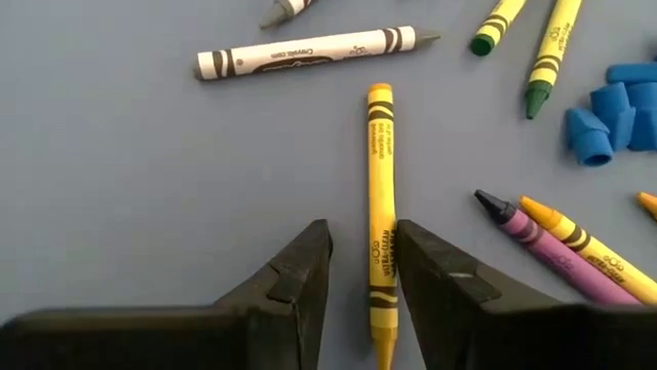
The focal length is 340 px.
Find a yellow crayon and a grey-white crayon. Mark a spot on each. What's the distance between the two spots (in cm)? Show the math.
Yellow crayon: at (626, 275), depth ≈ 11.0 cm
Grey-white crayon: at (224, 63), depth ≈ 11.3 cm
Difference across the image ≈ 15.2 cm
Depth difference = 11.3 − 11.0 = 0.3 cm
Distance = √(difference across the image² + depth difference²) = √(15.2² + 0.3²) = 15.2 cm
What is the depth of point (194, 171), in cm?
11.1
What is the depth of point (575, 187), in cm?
12.2
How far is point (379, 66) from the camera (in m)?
0.125
